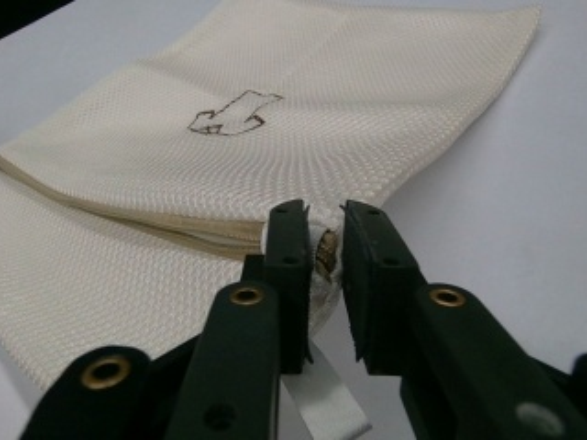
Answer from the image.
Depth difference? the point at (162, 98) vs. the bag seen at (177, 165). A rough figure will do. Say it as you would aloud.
seven centimetres
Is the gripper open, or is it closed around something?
Closed on part of the fabric item
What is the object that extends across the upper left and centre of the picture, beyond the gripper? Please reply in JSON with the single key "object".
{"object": "white mesh bag"}
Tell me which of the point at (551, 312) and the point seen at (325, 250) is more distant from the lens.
the point at (551, 312)
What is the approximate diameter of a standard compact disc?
A standard compact disc is about 12 centimetres in diameter.
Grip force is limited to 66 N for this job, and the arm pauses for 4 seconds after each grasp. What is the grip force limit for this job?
66 N
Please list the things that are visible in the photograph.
White mesh bag, zipper, black gripper, pale surface
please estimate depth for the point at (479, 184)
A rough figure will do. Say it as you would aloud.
twenty-one centimetres
